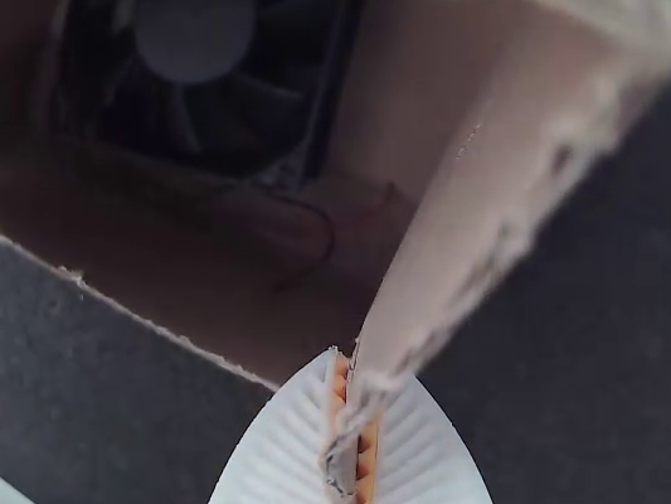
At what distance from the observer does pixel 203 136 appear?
218mm

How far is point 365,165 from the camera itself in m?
0.229

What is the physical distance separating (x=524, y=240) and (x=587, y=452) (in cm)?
8.9

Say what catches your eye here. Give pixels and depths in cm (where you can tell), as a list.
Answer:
- box (121, 280)
- fan (197, 53): 20.6 cm

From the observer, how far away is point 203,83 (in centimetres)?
21.0

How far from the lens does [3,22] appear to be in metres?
0.206

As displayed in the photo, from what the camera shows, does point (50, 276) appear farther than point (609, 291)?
Yes

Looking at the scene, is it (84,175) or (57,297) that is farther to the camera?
(57,297)

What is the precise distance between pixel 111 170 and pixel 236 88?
59 millimetres

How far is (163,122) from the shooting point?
22.0 centimetres

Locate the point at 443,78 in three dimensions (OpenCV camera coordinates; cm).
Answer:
(3.5, -5.6, 21.7)

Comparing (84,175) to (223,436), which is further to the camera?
(223,436)

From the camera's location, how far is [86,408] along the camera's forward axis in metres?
0.279

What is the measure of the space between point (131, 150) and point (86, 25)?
49 millimetres

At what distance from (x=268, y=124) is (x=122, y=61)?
0.057m

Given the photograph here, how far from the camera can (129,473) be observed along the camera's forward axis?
28.3cm

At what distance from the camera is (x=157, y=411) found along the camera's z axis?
27.1cm

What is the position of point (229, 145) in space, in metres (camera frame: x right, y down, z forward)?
(-0.034, -0.034, 0.218)
